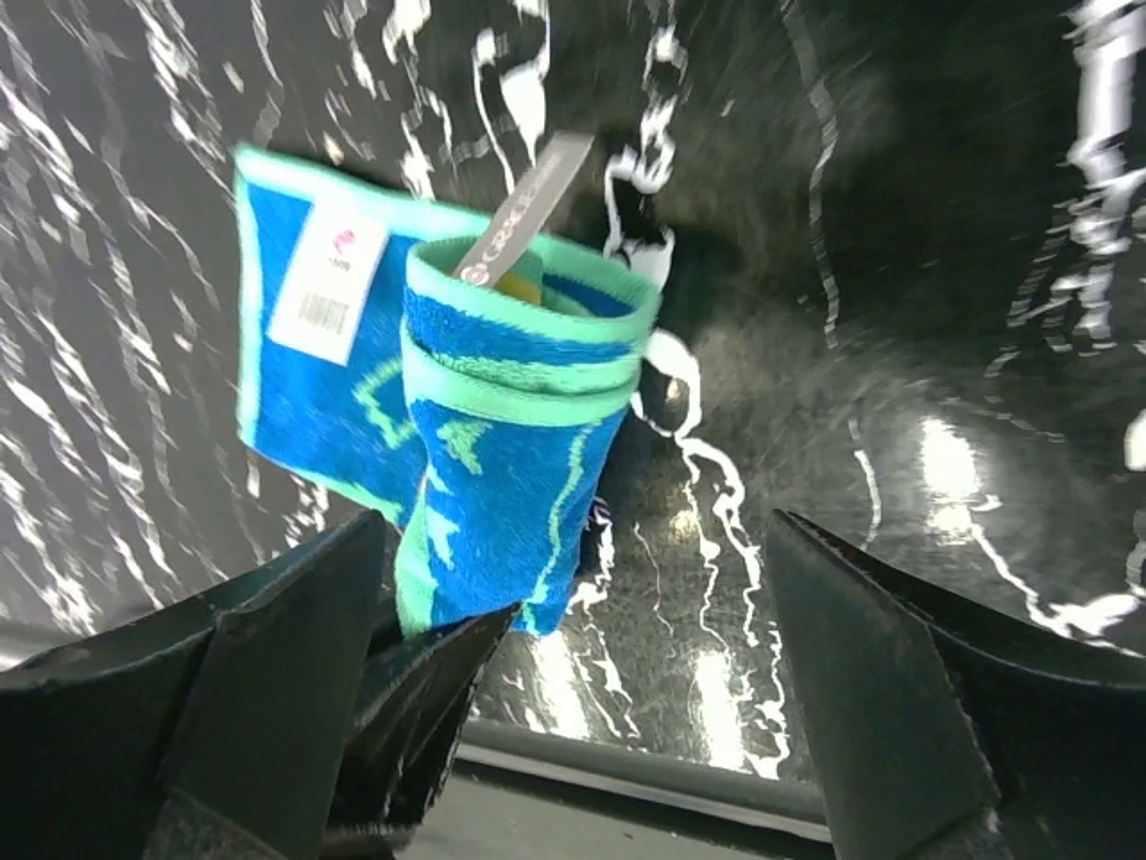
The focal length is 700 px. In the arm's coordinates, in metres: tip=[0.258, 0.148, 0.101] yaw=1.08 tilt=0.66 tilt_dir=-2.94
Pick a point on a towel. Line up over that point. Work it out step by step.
Towel: at (471, 407)
Where the gripper would land: (701, 403)
Offset right in the image ≈ -0.037 m
Offset up in the image ≈ 0.016 m
Image right, in the arm's axes = (cos(yaw), sin(yaw)) = (cos(1.08), sin(1.08)) = (0.471, 0.882)
Image up, in the arm's axes = (-sin(yaw), cos(yaw)) = (-0.882, 0.471)
Move = offset right · image right + offset up · image up = -0.037 · (0.471, 0.882) + 0.016 · (-0.882, 0.471) = (-0.032, -0.025) m
New position = tip + move = (0.258, 0.148) + (-0.032, -0.025) = (0.226, 0.123) m
Length of the move = √((-0.032)² + (-0.025)²) = 0.041 m
Lined up to begin with (within 0.02 m)? 0.041 ≥ 0.02, so no
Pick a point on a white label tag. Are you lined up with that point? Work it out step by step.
White label tag: at (341, 246)
Where the gripper would land: (701, 403)
Offset right in the image ≈ -0.130 m
Offset up in the image ≈ 0.045 m
Image right, in the arm's axes = (cos(yaw), sin(yaw)) = (cos(1.08), sin(1.08)) = (0.471, 0.882)
Image up, in the arm's axes = (-sin(yaw), cos(yaw)) = (-0.882, 0.471)
Move = offset right · image right + offset up · image up = -0.130 · (0.471, 0.882) + 0.045 · (-0.882, 0.471) = (-0.101, -0.093) m
New position = tip + move = (0.258, 0.148) + (-0.101, -0.093) = (0.157, 0.055) m
Length of the move = √((-0.101)² + (-0.093)²) = 0.137 m
Lined up (within 0.02 m)? 0.137 ≥ 0.02, so no
